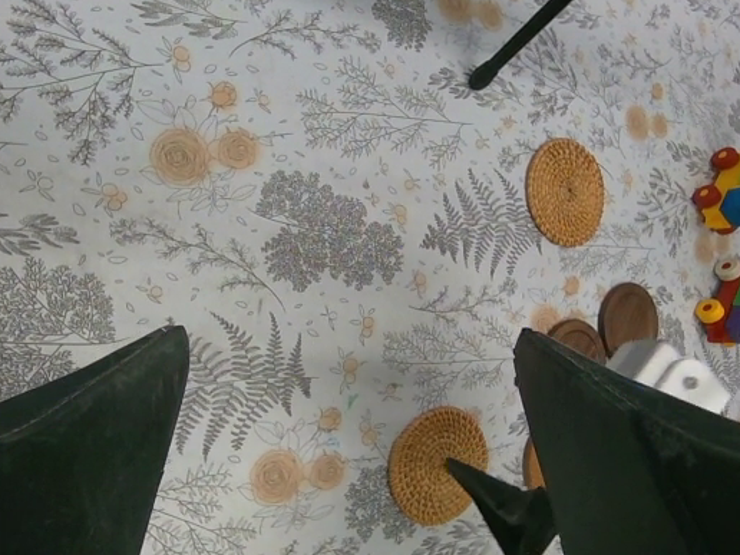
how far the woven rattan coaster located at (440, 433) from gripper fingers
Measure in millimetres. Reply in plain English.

Approximately 352 millimeters.

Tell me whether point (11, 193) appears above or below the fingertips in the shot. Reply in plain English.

Point (11, 193) appears above the fingertips in the shot.

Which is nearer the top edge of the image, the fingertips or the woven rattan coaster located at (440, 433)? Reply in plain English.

The fingertips are nearer the top of the image than the woven rattan coaster located at (440, 433).

